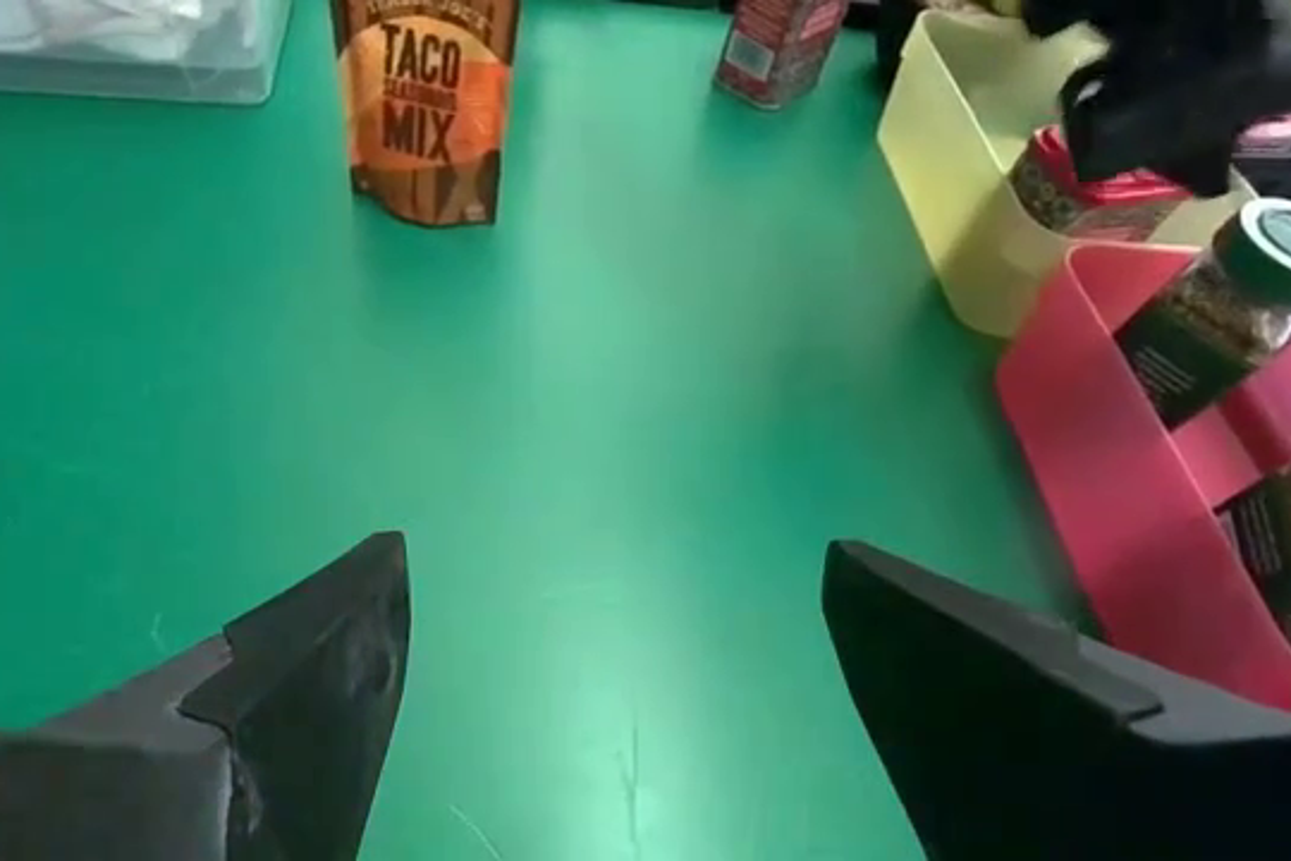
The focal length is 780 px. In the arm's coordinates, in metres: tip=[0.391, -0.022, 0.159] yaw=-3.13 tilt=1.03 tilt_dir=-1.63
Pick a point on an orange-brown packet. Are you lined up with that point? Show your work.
Orange-brown packet: at (426, 99)
Going straight down, the gripper lands at: (523, 821)
Error right in the picture ≈ -0.057 m
Error up in the picture ≈ 0.261 m
Picture right, in the arm's axes = (cos(yaw), sin(yaw)) = (cos(-3.13), sin(-3.13)) = (-1.000, -0.012)
Picture up, in the arm's axes = (-sin(yaw), cos(yaw)) = (0.012, -1.000)
Move = error right × picture right + error up × picture up = -0.057 × (-1.000, -0.012) + 0.261 × (0.012, -1.000) = (0.060, -0.260) m
Goal = tip + move = (0.391, -0.022) + (0.060, -0.260) = (0.451, -0.282) m
Distance to move = √(0.060² + (-0.260)²) = 0.267 m
Lined up (within 0.02 m)? 0.267 ≥ 0.02, so no
